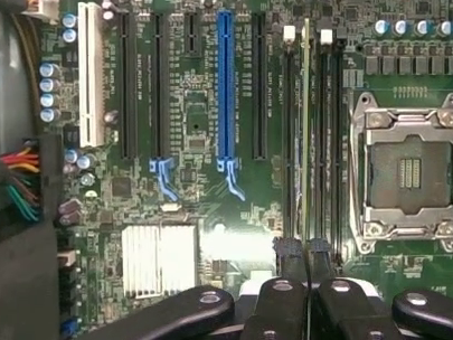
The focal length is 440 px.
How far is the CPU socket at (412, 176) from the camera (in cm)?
28.0
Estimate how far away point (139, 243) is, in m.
0.270
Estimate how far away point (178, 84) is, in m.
0.276
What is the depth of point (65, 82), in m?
0.272
